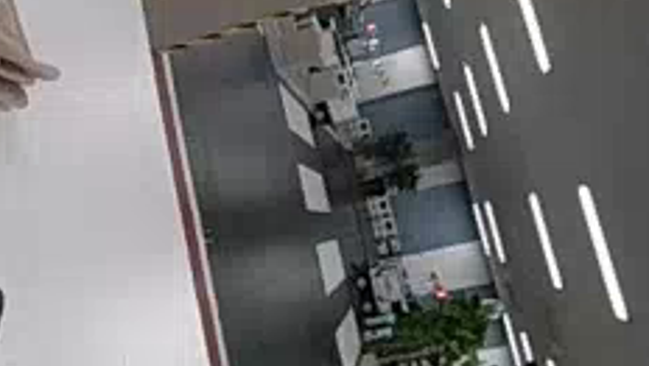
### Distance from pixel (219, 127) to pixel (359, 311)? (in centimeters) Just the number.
561.9

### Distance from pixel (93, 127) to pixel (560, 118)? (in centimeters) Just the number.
653.7

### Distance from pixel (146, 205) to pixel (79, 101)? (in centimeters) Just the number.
11.6

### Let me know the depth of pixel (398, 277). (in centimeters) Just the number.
988.6

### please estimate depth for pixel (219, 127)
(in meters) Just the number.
4.084

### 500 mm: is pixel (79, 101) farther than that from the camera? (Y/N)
N

